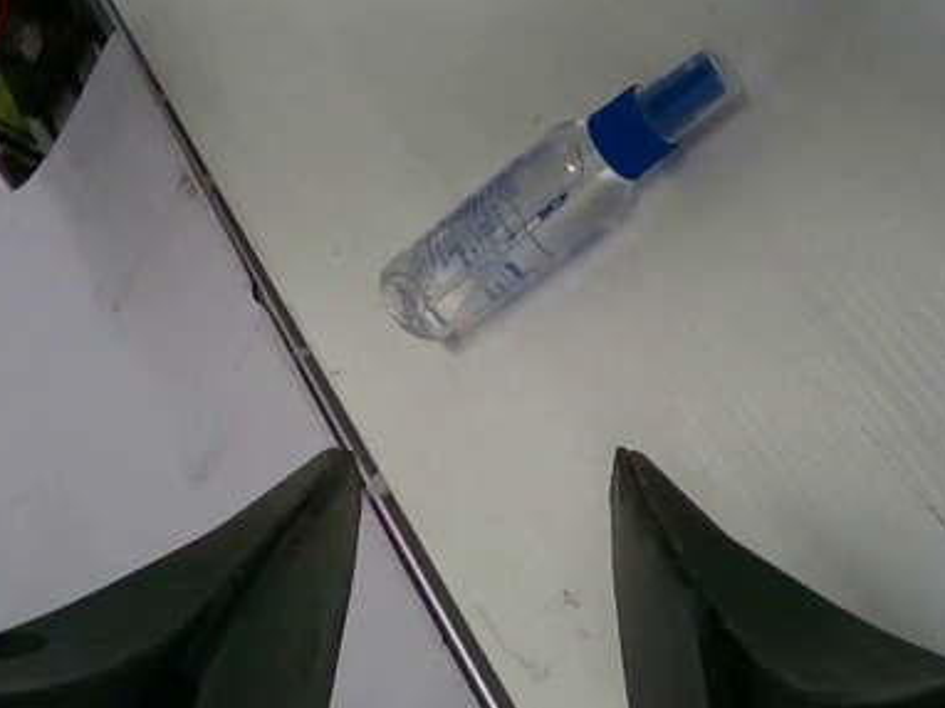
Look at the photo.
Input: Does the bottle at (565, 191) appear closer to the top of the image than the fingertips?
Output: yes
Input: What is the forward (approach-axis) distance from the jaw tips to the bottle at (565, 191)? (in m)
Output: ~0.138 metres
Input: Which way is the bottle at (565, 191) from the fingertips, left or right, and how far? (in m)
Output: right 0.017 metres
